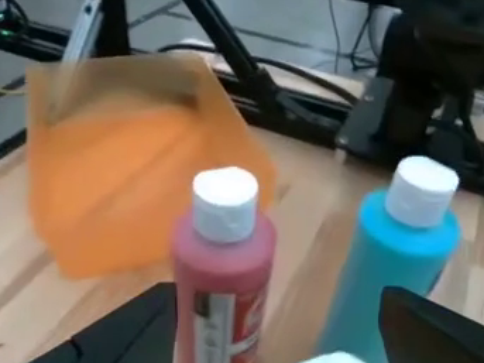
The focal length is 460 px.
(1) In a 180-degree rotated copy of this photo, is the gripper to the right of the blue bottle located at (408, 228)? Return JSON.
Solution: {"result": "yes"}
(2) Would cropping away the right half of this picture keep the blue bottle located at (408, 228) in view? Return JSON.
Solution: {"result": "no"}
